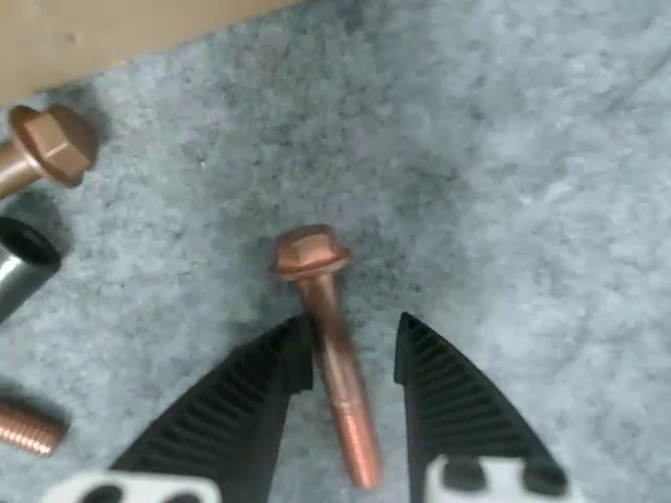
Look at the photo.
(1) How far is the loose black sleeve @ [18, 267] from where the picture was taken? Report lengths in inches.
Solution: Around 4.2 inches.
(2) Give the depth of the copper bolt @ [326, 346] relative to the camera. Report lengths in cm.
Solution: It's 12.1 centimeters away.
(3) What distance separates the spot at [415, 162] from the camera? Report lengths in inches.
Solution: 5.0 inches or so.
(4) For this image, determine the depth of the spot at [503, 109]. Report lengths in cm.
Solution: The camera is 12.6 centimeters from the spot at [503, 109].
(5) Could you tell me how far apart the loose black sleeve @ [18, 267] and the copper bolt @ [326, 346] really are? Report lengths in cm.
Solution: They're about 7.3 centimeters apart.
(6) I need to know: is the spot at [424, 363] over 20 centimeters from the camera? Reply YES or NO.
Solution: NO
